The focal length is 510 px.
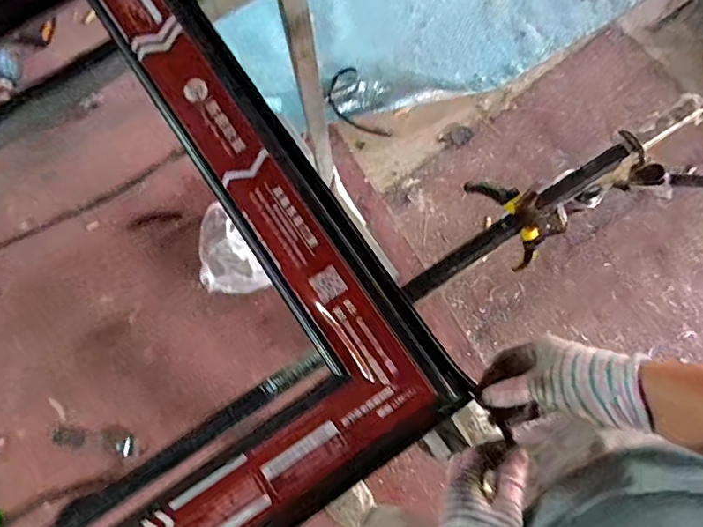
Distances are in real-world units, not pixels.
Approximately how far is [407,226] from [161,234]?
0.707 m

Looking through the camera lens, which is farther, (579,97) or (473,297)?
(579,97)

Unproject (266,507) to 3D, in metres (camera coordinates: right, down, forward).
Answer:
(-0.068, 0.198, 0.417)

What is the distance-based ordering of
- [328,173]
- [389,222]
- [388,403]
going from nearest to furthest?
[388,403] < [328,173] < [389,222]

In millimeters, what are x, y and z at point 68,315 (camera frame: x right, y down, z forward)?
(-791, 144, 1452)

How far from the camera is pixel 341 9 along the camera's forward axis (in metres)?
1.648

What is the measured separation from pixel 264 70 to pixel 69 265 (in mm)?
813

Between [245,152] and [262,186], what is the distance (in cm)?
3.8

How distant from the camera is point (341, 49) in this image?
163.0 centimetres

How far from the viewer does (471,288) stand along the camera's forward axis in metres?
1.449

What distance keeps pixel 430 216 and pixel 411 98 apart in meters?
0.374

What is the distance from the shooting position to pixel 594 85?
1615 mm

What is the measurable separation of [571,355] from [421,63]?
1419 millimetres

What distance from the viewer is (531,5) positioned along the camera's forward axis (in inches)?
67.24

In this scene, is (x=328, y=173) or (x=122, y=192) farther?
(x=122, y=192)

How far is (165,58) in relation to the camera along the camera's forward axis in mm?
506

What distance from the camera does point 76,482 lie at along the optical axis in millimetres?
1413

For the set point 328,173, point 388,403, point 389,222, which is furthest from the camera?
point 389,222

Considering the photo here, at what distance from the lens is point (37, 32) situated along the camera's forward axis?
1550mm

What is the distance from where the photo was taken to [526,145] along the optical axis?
1559mm

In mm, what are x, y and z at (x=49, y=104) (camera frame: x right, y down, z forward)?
(-951, -503, 1640)

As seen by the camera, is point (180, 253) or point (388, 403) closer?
point (388, 403)

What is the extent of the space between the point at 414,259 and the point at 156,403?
0.816 m
